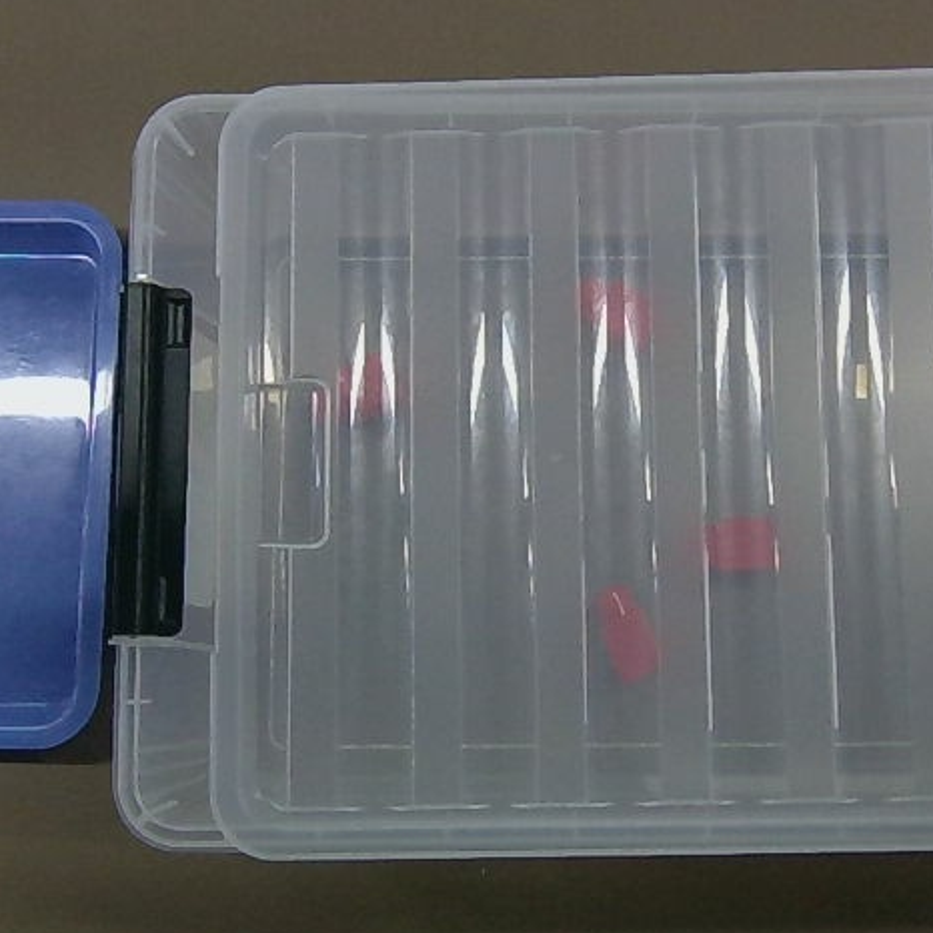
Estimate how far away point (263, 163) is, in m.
0.702
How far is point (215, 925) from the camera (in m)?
0.830
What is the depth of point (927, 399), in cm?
68.4
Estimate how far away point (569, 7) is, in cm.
89.4
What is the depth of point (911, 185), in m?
0.698
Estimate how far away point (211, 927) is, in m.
0.830
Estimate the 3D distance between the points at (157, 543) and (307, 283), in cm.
15.1
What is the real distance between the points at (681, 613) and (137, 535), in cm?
27.4
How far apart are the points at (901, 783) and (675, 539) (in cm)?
16.0
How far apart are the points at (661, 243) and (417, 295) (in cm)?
12.6
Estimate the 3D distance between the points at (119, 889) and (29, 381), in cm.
31.9
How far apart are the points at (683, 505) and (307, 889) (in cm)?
35.2
